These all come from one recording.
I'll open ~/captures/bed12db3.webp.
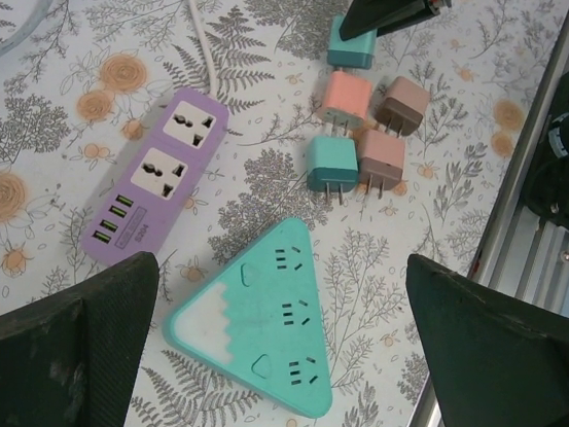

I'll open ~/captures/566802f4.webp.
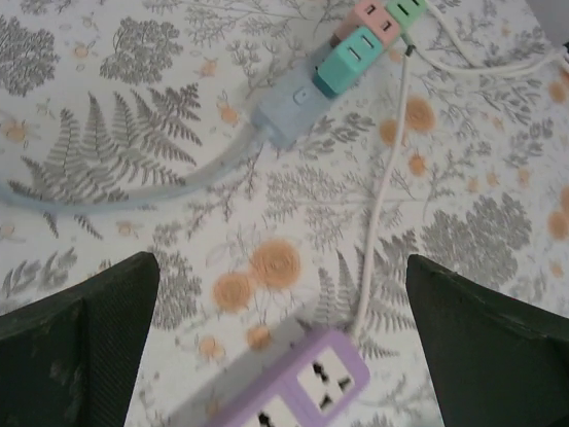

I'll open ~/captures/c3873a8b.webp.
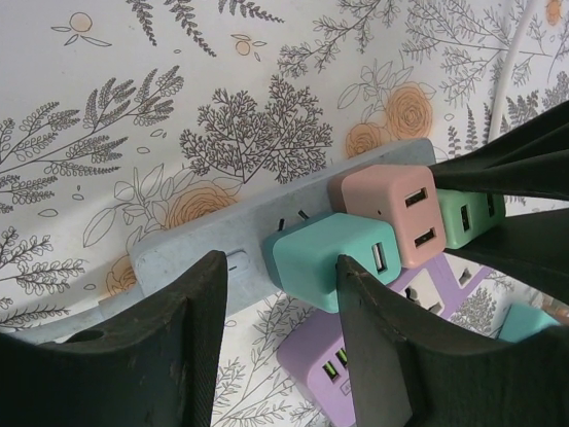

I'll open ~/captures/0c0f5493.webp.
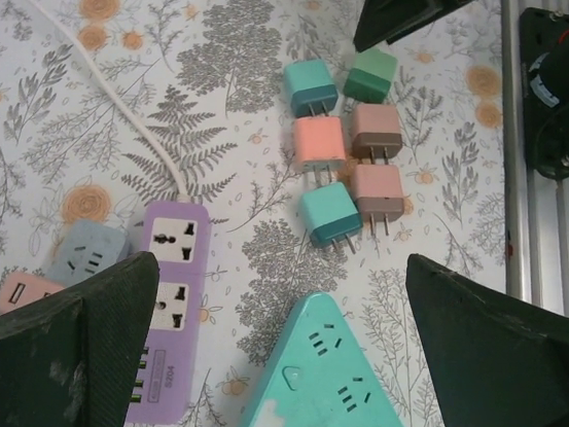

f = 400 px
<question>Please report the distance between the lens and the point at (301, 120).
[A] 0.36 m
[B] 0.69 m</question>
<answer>[A] 0.36 m</answer>
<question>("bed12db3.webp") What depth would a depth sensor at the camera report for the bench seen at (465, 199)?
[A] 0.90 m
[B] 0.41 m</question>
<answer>[B] 0.41 m</answer>
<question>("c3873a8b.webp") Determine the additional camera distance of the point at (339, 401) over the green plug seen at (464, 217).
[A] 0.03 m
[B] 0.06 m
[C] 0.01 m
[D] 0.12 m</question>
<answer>[A] 0.03 m</answer>
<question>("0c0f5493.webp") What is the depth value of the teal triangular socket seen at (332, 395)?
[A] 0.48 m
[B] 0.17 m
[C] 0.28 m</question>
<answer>[C] 0.28 m</answer>
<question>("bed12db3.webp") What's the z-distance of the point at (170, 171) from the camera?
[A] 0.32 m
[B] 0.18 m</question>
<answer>[A] 0.32 m</answer>
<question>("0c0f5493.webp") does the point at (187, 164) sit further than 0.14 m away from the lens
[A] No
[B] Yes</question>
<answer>[B] Yes</answer>
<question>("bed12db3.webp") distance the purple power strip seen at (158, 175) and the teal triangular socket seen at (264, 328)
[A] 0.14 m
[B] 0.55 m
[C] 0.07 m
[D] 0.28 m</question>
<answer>[A] 0.14 m</answer>
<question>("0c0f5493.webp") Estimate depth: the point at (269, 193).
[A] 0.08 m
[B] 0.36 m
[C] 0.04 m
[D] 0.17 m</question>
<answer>[B] 0.36 m</answer>
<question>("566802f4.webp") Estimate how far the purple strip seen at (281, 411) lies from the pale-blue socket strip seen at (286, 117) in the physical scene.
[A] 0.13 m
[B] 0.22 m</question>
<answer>[B] 0.22 m</answer>
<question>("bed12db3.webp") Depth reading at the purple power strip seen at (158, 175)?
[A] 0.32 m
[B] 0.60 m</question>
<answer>[A] 0.32 m</answer>
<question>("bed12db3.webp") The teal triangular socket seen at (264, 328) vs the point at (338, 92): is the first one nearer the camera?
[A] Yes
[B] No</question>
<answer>[A] Yes</answer>
